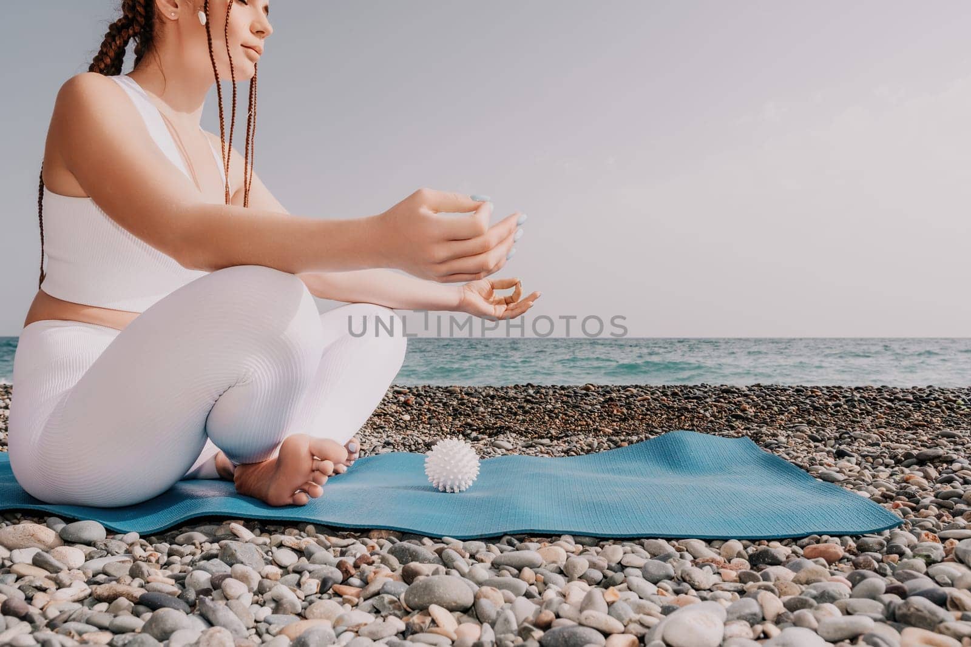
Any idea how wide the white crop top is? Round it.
27 cm
